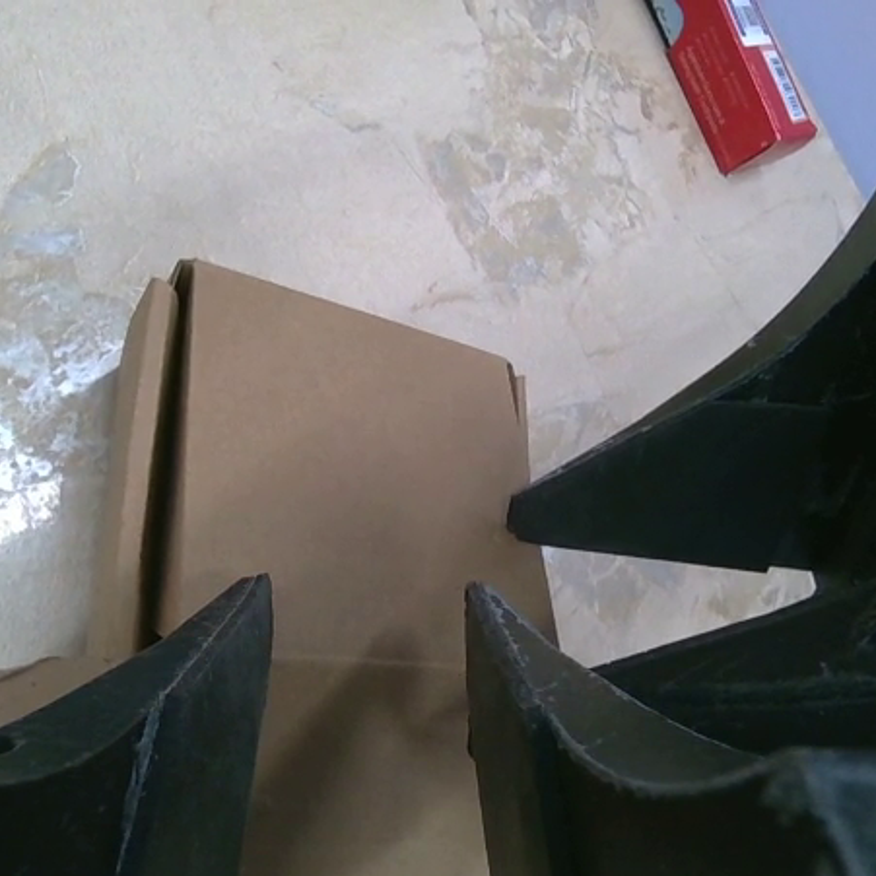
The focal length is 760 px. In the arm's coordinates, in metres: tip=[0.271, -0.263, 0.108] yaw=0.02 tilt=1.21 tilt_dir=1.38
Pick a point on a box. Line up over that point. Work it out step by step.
Box: pixel (731, 68)
Where the gripper would land: (322, 609)
Offset right in the image ≈ 0.264 m
Offset up in the image ≈ 0.333 m
Image right, in the arm's axes = (cos(yaw), sin(yaw)) = (cos(0.02), sin(0.02)) = (1.000, 0.020)
Image up, in the arm's axes = (-sin(yaw), cos(yaw)) = (-0.020, 1.000)
Move = offset right × image right + offset up × image up = 0.264 × (1.000, 0.020) + 0.333 × (-0.020, 1.000) = (0.257, 0.338) m
Goal = tip + move = (0.271, -0.263) + (0.257, 0.338) = (0.528, 0.075) m
Length of the move = √(0.257² + 0.338²) = 0.425 m
Lined up before moving (within 0.02 m)? 0.425 ≥ 0.02, so no
